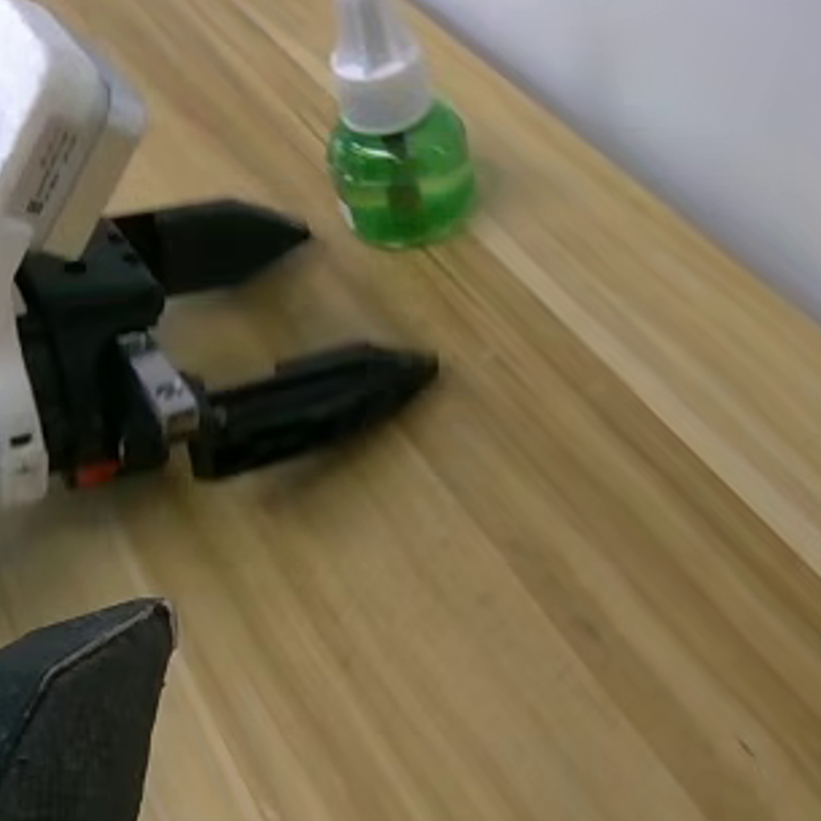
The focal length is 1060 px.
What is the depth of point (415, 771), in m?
0.240
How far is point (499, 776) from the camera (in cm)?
23.5
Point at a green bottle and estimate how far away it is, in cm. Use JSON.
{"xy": [402, 168], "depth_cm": 33.1}
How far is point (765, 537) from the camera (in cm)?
25.8
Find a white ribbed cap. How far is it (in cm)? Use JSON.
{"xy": [378, 60], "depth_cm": 31.3}
